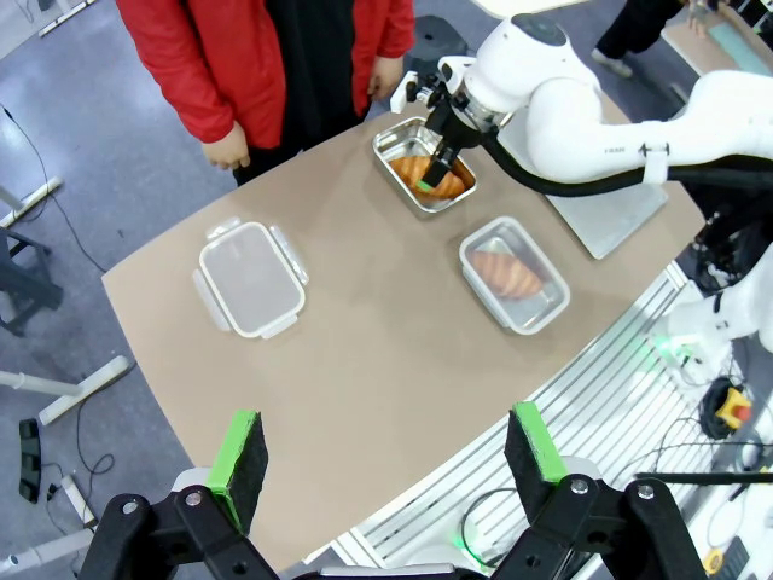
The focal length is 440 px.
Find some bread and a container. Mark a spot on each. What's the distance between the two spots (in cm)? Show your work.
Bread: at (505, 274), depth: about 72.0 cm
Container: at (503, 236), depth: about 75.6 cm
Gap in the image plane: about 7.1 cm
Depth gap = 75.6 - 72.0 = 3.6 cm
Straight-line distance = sqrt(gap in the image plane^2 + depth gap^2) = sqrt(7.1^2 + 3.6^2) = 8.0 cm
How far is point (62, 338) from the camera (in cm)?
144.3
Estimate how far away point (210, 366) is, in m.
0.66
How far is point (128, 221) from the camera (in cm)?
160.5
